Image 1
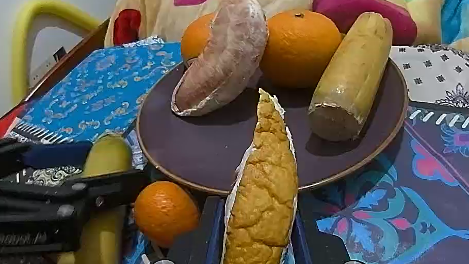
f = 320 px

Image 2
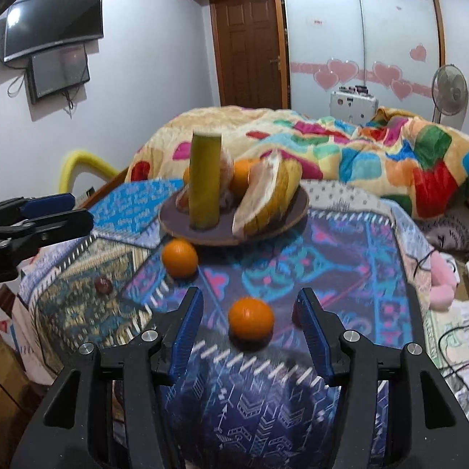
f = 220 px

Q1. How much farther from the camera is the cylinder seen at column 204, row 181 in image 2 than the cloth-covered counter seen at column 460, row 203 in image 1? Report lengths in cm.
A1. 8.7 cm

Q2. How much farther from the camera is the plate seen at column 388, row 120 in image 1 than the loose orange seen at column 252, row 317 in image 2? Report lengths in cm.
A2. 3.8 cm

